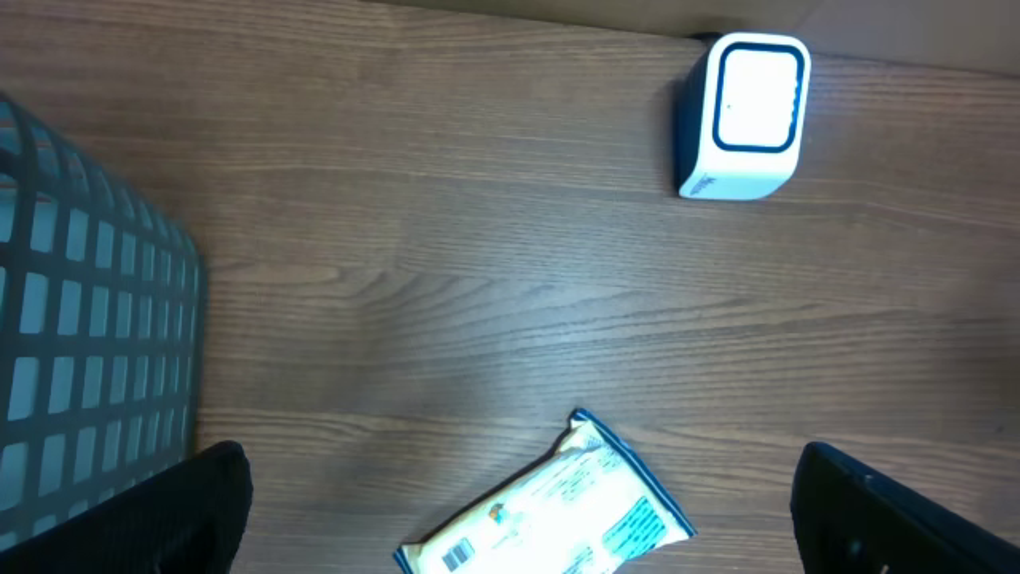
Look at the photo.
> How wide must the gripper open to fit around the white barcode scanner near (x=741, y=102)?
about 4.1 in
